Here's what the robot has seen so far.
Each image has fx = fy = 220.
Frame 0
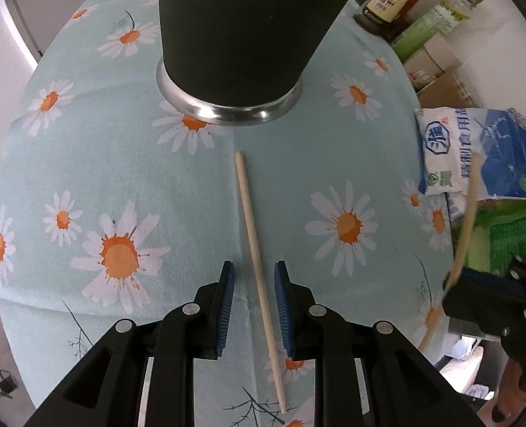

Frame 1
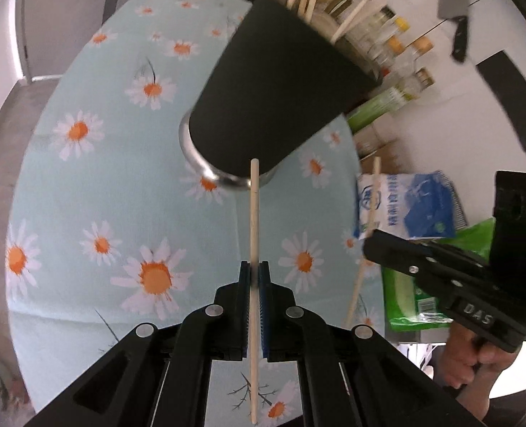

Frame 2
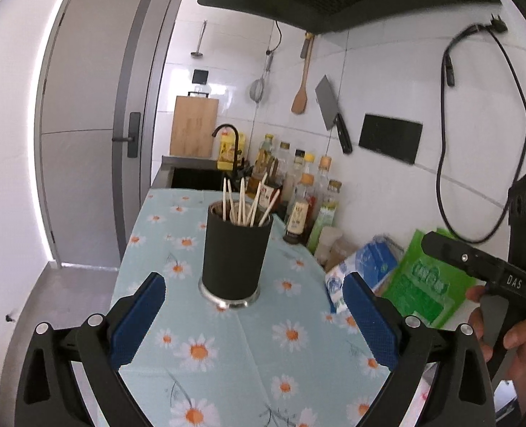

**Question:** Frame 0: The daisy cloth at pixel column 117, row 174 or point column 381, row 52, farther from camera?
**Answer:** Point column 381, row 52

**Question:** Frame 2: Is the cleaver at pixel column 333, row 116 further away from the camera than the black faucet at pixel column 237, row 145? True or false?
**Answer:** False

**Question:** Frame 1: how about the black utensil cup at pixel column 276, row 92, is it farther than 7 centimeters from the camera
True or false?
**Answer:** True

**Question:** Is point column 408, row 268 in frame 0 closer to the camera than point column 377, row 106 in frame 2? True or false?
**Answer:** True

